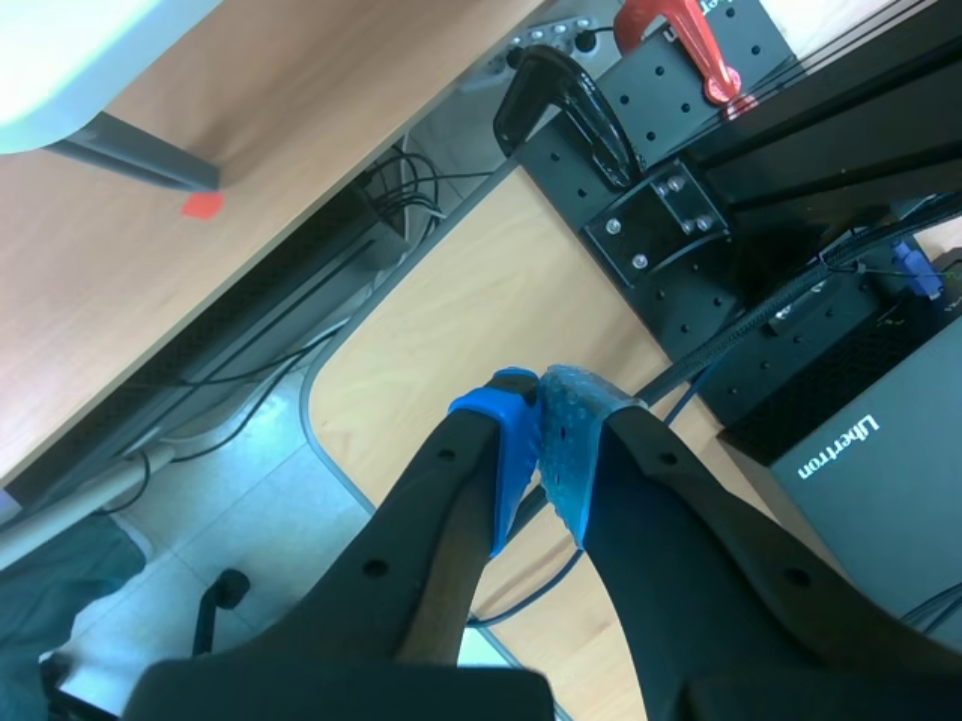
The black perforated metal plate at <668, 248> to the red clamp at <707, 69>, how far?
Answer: 117 mm
